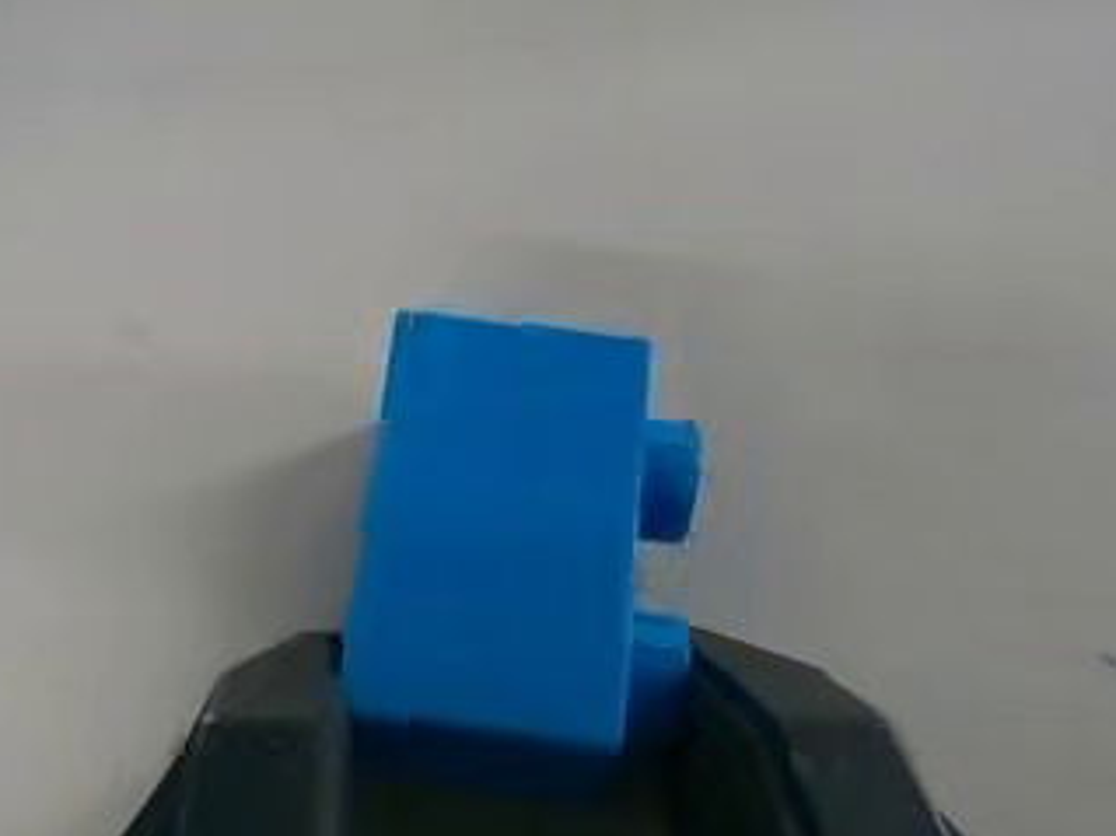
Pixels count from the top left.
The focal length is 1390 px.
the blue block grasp width: 1.8 centimetres
camera-to-blue block distance: 9.0 centimetres
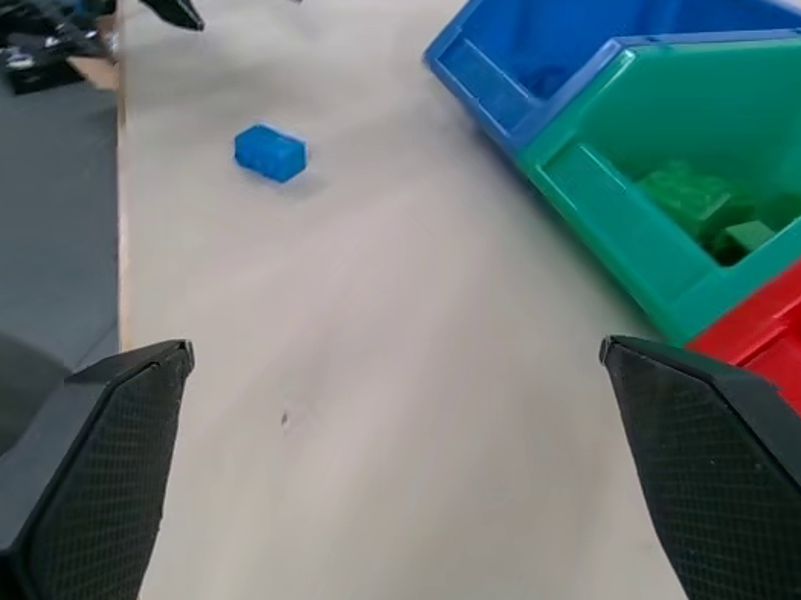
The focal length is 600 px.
camera-to-blue block distance: 29.1 centimetres
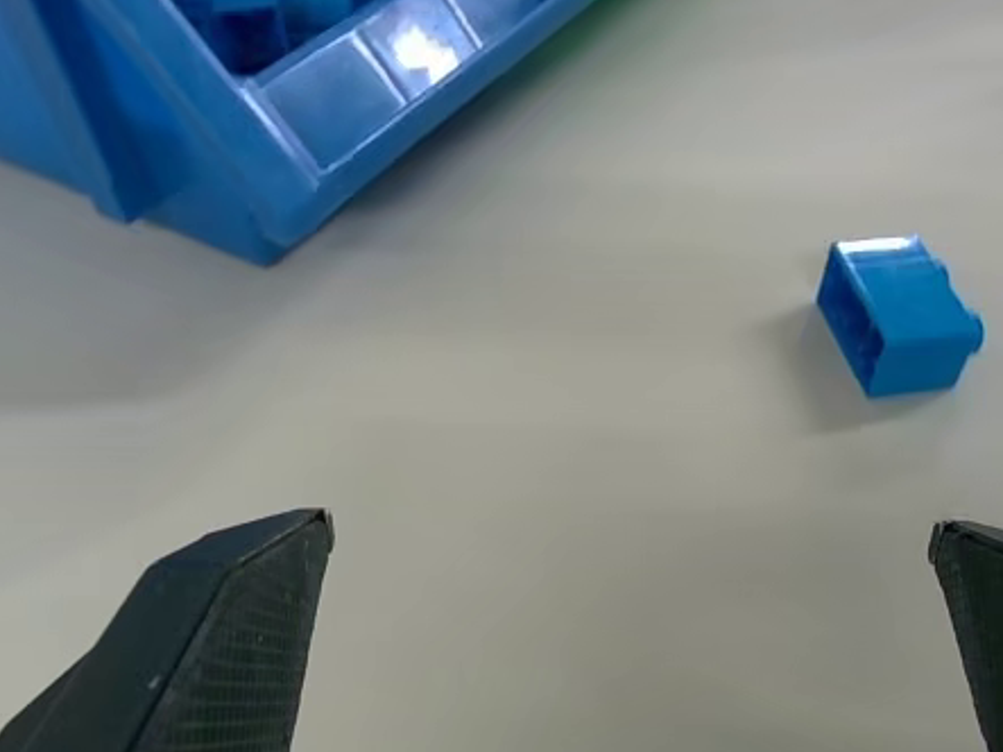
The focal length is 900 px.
camera-to-blue block distance: 17.4 centimetres
